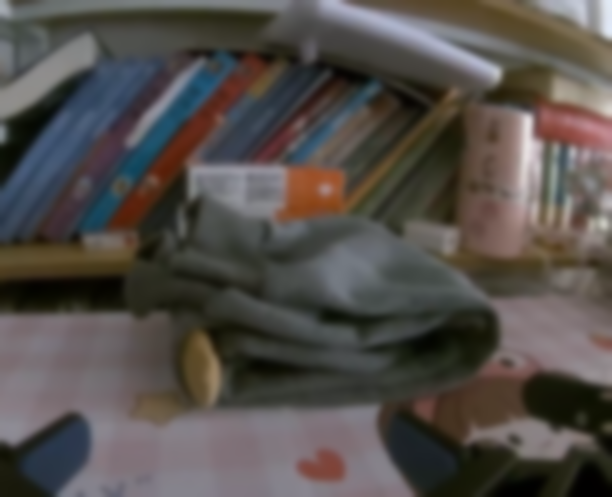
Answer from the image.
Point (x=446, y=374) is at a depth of 27.5 cm.
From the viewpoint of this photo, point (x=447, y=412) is 26.1 cm away.
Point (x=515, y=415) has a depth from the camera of 25.7 cm.
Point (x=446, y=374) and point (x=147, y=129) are 34.5 cm apart.
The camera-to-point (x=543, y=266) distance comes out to 50.7 cm.
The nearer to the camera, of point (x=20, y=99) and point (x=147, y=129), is point (x=20, y=99).
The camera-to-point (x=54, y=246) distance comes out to 41.3 cm.
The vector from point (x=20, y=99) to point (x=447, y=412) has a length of 42.5 cm.
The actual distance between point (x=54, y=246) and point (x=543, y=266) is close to 55.1 cm.
